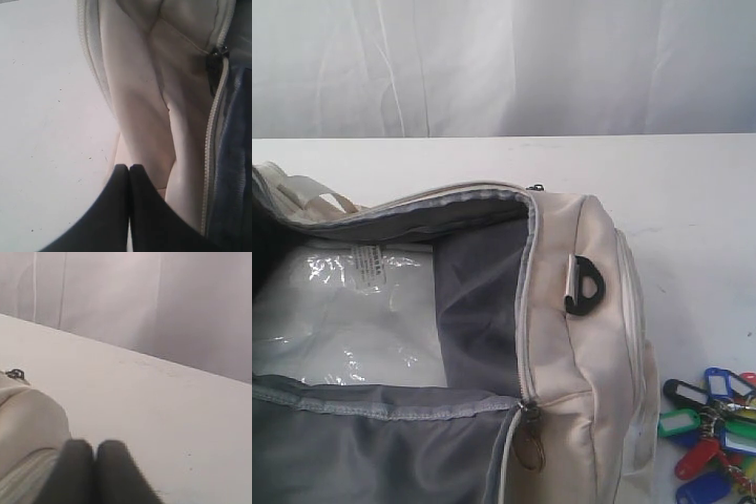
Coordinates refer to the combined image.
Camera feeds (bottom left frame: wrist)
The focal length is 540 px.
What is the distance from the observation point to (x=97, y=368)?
0.747 m

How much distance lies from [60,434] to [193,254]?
1.665 feet

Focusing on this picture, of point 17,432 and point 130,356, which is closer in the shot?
point 17,432

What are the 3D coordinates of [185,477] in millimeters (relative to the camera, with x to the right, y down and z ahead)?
(61, 102, 578)

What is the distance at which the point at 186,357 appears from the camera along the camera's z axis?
86.4 centimetres

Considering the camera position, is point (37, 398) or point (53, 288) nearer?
point (37, 398)

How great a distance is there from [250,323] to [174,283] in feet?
0.409

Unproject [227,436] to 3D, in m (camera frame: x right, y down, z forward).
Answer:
(0.118, 0.068, 0.653)

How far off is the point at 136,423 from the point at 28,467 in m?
0.366

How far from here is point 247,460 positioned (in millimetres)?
617

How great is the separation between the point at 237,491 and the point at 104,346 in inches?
12.60

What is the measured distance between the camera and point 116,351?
31.46 inches

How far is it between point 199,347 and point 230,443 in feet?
0.788

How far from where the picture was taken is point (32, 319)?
0.934 m

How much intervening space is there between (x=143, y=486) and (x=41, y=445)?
0.717ft

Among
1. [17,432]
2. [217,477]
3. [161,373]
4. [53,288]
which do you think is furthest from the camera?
[53,288]

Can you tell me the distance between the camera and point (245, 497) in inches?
22.27

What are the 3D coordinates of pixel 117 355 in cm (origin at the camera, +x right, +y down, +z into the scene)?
(-1.2, -3.3, 79.0)

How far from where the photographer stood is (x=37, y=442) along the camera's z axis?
306 mm

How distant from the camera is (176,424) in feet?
2.158

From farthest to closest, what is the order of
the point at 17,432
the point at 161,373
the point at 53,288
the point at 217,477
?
the point at 53,288 → the point at 161,373 → the point at 217,477 → the point at 17,432

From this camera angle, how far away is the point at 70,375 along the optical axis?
72.2 cm
